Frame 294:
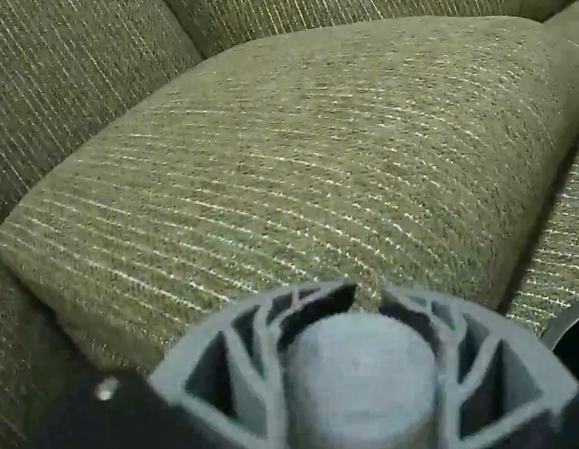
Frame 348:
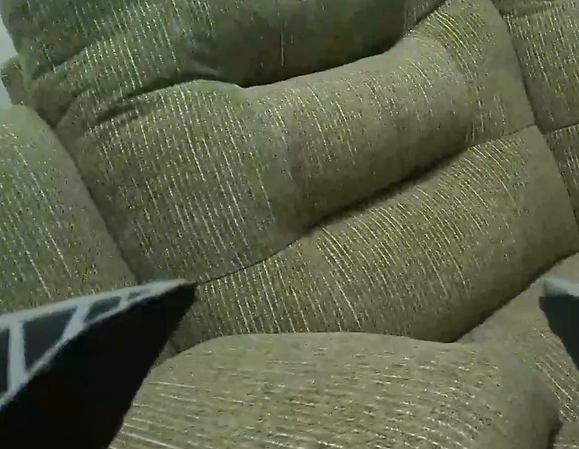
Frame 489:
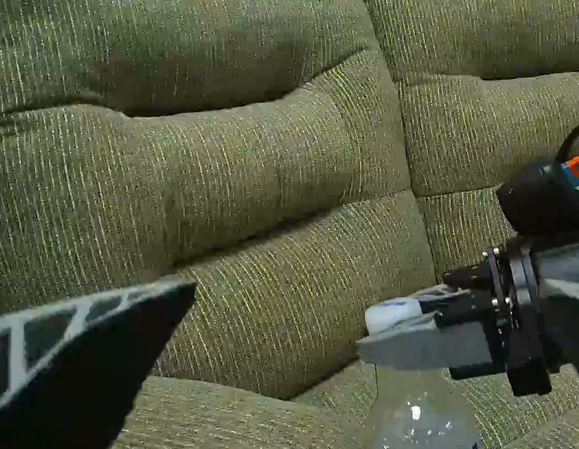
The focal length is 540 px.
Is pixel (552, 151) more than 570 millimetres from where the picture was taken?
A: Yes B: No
A
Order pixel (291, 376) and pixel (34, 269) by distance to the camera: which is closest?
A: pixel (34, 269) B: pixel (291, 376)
A
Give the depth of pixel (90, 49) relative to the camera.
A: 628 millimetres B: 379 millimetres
A
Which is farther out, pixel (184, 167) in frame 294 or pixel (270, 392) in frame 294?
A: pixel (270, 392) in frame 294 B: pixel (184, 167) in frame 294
B
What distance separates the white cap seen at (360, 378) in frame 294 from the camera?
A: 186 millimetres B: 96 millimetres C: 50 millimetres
B
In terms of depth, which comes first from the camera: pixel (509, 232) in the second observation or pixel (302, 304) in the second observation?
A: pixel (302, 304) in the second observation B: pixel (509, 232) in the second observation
A
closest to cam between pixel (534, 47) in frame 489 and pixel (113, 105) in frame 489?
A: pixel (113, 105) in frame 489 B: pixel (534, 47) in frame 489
A
